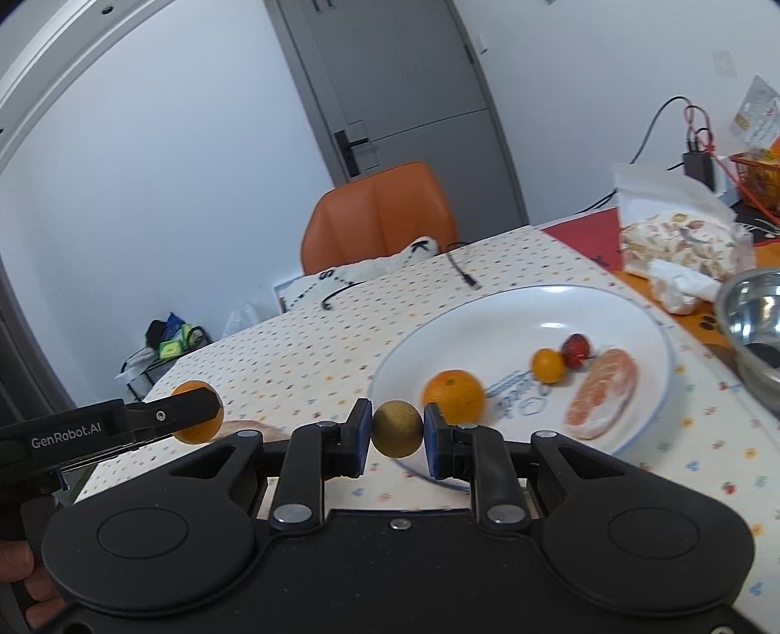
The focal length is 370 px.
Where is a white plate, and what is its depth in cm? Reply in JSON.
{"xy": [488, 337], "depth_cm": 30.6}
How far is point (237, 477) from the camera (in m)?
0.07
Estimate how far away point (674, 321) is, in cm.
23.9
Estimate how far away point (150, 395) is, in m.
0.52
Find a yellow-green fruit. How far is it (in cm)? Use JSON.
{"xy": [396, 425], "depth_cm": 12.7}
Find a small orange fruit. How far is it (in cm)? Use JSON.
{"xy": [456, 390], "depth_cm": 22.5}
